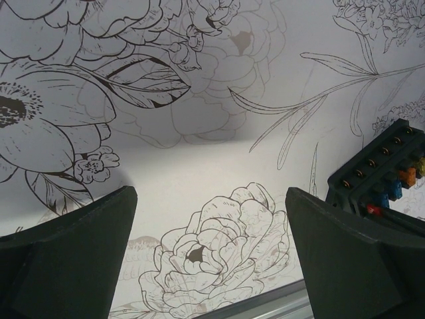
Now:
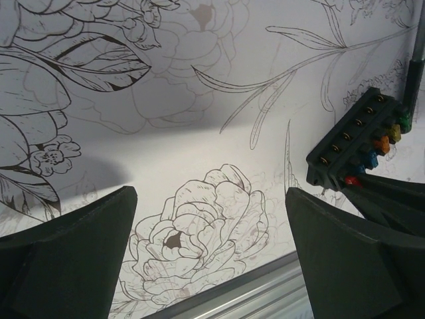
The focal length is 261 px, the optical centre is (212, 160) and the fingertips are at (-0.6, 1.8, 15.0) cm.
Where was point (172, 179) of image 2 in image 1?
[201, 194]
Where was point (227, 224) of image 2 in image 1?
[249, 242]
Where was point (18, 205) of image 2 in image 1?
[59, 209]
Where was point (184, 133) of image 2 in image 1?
[215, 150]
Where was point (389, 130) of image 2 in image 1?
[416, 163]
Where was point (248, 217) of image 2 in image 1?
[270, 237]
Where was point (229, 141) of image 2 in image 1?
[257, 161]
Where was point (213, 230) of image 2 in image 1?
[235, 247]
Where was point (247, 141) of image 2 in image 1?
[274, 161]
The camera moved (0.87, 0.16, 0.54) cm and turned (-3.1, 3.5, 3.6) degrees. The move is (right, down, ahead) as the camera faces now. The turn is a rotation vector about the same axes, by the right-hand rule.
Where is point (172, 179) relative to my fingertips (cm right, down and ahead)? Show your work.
In image 1: (201, 194)
Lens distortion: small, but the parallax is too slight for a reliable depth
Depth ≈ 17.7 cm
Right of the camera = (x − centre x) × depth / focal length = (172 − 212) × 17.7 / 261 = -2.7 cm
Down from the camera = (y − centre y) × depth / focal length = (179 − 160) × 17.7 / 261 = 1.3 cm
From the fingertips = (right, down, depth) − fingertips = (-2.7, 1.3, 17.7) − (-0.6, 1.8, 15.0) = (-2.1, -0.5, 2.7) cm
Would closing now pinch that exact spot? no
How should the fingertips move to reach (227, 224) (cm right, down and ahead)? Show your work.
In image 1: (249, 242)
Lens distortion: small
Without the rotation = (249, 242) rotated by (3.1, -3.5, -3.6) degrees = (237, 224)
Disparity in x = 237 − 227 = 10 px
Pixels from centre = 237 − 212 = 25 px
Depth = (focal length × move right − pixels from centre × move ahead) / disparity = (261 × 0.87 − 25 × 0.54) / 10 = (227.07 − 13.5) / 10 = 213.57 / 10 = 21.4 cm
Right of the camera = (x − centre x) × depth / focal length = (227 − 212) × 21.4 / 261 = 1.2 cm
Down from the camera = (y − centre y) × depth / focal length = (224 − 160) × 21.4 / 261 = 5.2 cm
From the fingertips = (right, down, depth) − fingertips = (1.2, 5.2, 21.4) − (-0.6, 1.8, 15.0) = (1.8, 3.4, 6.4) cm
Would closing now pinch that exact spot? no
